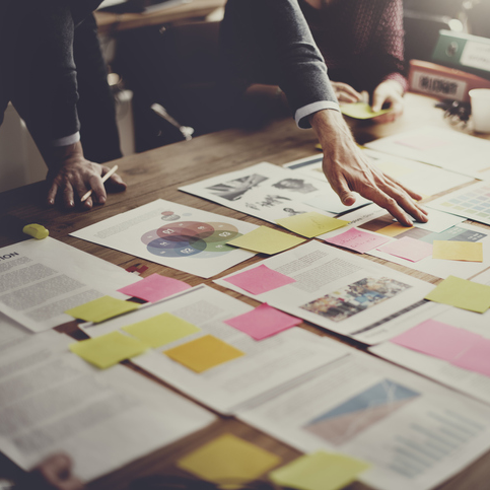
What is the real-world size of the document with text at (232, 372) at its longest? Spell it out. two hundred eighty-three millimetres
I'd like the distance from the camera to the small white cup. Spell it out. one thousand six hundred seventy-seven millimetres
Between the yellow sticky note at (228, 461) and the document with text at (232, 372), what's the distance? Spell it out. one hundred twenty-six millimetres
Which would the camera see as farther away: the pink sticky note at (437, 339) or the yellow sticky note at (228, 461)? the pink sticky note
